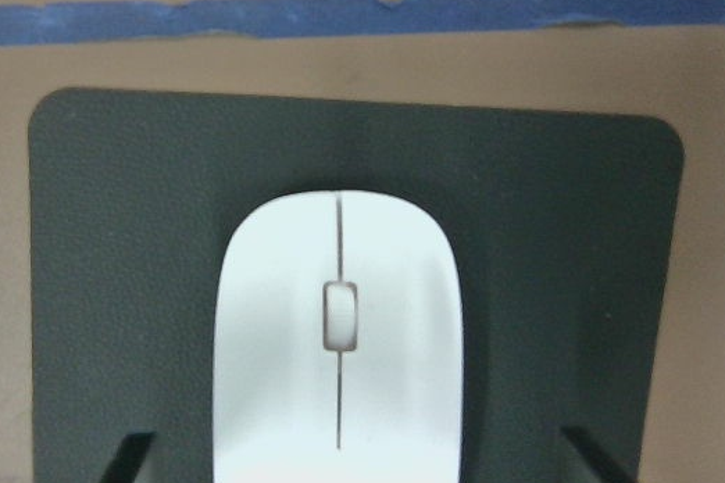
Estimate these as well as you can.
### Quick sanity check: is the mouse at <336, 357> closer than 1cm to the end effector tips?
No.

